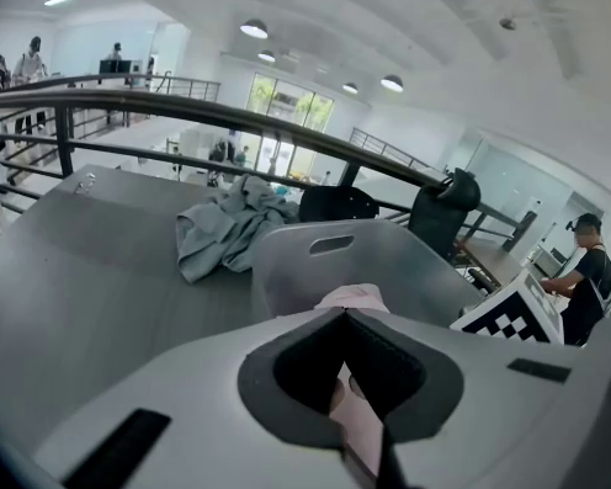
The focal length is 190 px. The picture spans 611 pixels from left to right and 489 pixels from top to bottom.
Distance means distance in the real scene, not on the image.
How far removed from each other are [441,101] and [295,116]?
186.87 inches

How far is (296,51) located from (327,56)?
95.0 cm

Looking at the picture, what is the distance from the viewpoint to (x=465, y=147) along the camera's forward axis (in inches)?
118.04

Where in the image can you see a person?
[586,280]

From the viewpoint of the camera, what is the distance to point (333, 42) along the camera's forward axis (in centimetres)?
325.8

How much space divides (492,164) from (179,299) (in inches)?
223.76

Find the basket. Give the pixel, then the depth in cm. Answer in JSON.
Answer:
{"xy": [315, 262], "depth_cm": 25.8}

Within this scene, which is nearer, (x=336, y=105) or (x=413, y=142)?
(x=413, y=142)

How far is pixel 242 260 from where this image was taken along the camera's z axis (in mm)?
381

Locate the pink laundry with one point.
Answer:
(352, 299)

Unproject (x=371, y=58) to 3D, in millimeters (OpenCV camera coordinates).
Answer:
(1591, -5065, 3309)

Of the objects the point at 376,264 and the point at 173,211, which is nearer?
the point at 376,264

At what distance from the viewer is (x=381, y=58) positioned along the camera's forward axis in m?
3.137

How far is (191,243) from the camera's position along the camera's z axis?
36.1 cm

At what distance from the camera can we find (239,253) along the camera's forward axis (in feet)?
1.283

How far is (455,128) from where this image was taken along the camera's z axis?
2.695 meters

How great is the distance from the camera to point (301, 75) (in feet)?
14.957

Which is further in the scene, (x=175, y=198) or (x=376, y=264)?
(x=175, y=198)

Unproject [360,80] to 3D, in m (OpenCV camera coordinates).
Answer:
(1.613, -5.391, 4.481)

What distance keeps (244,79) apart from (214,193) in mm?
6688
